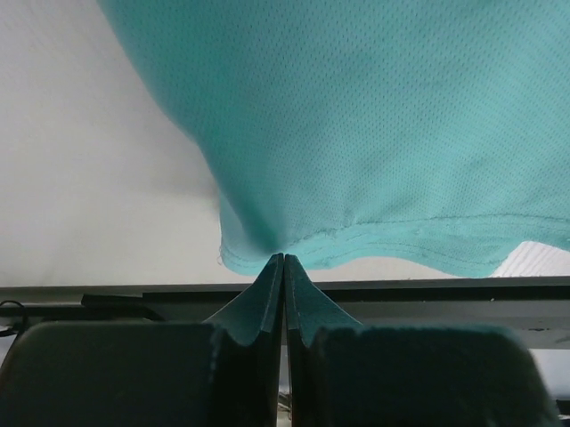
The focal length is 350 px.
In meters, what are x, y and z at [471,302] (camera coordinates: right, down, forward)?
(0.142, 0.065, 0.267)

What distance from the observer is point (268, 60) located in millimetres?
101

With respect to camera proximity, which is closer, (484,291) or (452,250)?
(452,250)

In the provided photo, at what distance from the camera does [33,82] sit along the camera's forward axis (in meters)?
0.12

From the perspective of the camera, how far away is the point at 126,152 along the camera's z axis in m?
0.15

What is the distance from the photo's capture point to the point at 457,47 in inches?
3.68

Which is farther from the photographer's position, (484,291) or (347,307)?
(347,307)

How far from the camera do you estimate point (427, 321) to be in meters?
0.31

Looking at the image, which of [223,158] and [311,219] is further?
[311,219]

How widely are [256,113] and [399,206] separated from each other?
74 mm

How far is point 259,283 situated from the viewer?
106 mm

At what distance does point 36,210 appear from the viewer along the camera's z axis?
8.03 inches

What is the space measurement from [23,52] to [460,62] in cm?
13.8

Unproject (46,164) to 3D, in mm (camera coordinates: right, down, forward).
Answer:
(-115, -26, 166)

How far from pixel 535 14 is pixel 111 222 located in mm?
215

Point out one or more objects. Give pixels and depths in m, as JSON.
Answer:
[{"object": "teal t-shirt", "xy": [374, 133], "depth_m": 0.119}]

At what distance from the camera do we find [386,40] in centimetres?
9.3

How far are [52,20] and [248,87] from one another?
0.06 meters
